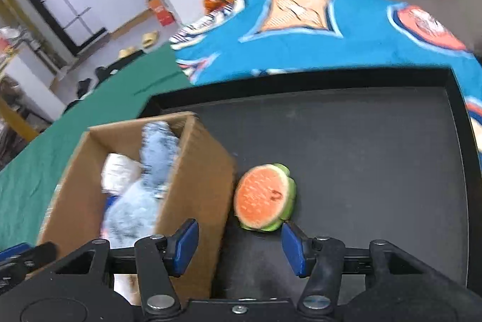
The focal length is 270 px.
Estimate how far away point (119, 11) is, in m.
2.181
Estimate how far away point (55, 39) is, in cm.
242.8
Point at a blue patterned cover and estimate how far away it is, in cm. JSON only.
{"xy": [321, 15], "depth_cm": 39.7}
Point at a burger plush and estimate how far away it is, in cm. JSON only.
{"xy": [264, 197], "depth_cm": 22.2}
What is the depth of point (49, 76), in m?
2.459
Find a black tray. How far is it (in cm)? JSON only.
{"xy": [357, 147], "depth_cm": 24.1}
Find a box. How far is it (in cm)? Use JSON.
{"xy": [197, 176], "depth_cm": 19.6}
